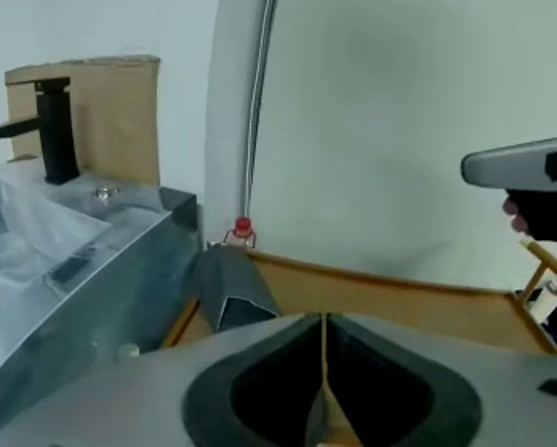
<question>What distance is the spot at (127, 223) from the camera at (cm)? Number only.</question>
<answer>28.6</answer>
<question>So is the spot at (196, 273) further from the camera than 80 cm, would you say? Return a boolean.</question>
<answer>False</answer>
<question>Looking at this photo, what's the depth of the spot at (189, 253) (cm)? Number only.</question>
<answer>39.0</answer>
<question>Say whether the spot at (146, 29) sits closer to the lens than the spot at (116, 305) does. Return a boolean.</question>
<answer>False</answer>
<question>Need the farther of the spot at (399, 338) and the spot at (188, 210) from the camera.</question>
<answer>spot at (188, 210)</answer>
